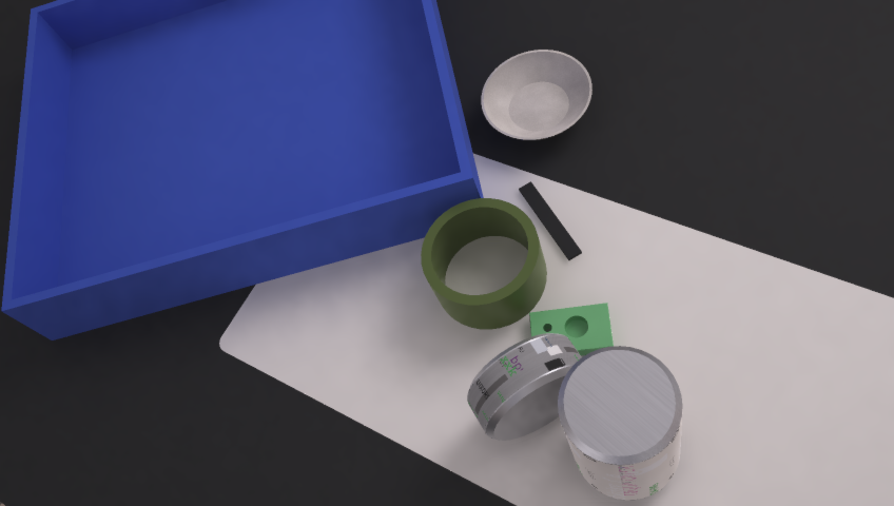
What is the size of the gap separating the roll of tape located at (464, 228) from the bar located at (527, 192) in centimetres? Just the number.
1.4

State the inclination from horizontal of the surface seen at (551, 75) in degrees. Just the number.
37

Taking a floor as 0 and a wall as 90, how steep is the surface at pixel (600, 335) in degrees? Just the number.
0

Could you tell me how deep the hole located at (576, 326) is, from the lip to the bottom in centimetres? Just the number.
0.8

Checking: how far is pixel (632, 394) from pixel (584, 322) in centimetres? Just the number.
14.6

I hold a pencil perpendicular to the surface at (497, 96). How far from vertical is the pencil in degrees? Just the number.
41

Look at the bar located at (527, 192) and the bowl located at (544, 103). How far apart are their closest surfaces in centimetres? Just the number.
3.5

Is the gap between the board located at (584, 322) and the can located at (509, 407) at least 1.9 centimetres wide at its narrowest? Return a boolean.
False

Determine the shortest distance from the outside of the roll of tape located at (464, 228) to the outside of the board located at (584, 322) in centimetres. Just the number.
0.4

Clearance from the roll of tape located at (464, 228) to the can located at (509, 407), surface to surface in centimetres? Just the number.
4.9

